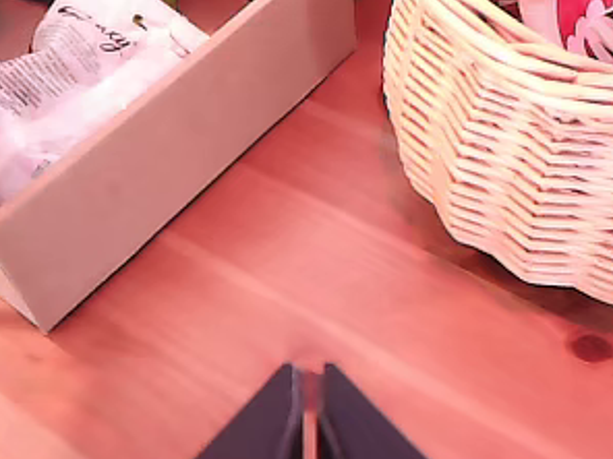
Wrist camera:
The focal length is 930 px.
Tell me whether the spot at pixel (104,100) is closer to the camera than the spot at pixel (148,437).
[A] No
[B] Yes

[A] No

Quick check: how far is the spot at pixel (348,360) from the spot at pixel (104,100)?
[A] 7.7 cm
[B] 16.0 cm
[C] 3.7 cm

[B] 16.0 cm

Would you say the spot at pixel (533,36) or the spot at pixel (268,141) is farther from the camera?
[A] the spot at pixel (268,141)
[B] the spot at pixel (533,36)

[A] the spot at pixel (268,141)

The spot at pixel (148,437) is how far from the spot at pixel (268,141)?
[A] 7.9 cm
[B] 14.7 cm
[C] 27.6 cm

[B] 14.7 cm

